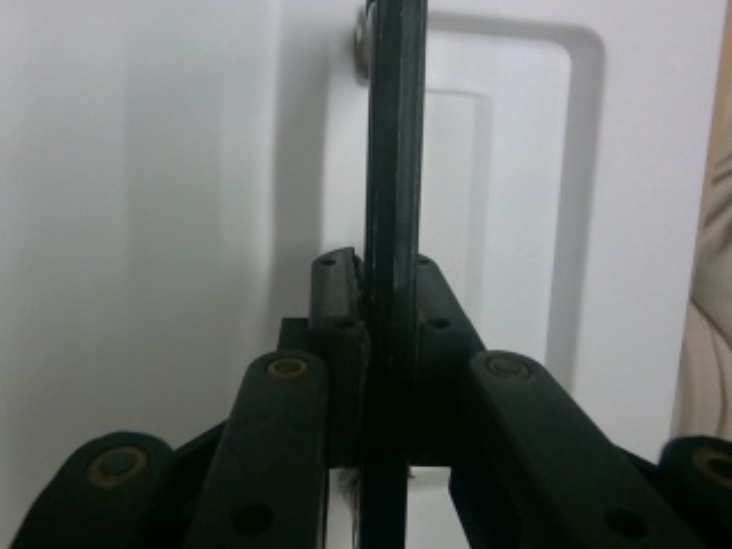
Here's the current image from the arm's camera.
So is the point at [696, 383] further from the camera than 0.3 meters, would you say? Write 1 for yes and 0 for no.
1
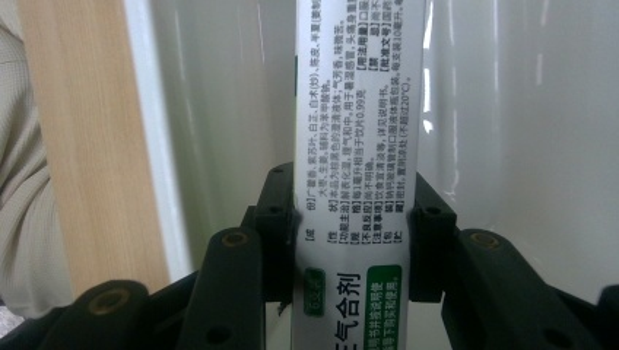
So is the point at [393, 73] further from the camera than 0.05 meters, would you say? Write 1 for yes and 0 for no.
1
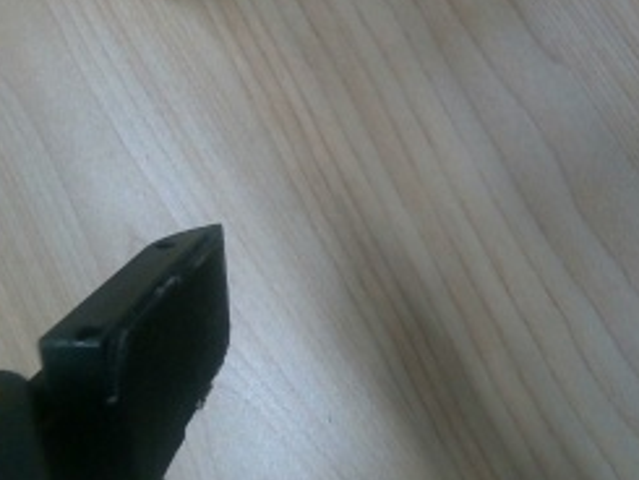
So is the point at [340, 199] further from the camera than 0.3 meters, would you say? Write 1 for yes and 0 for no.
0
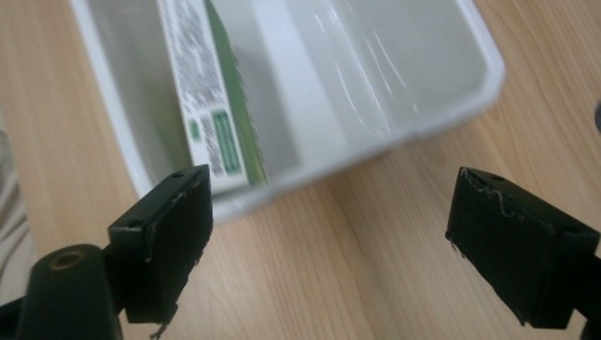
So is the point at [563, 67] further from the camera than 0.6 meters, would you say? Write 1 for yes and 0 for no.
0
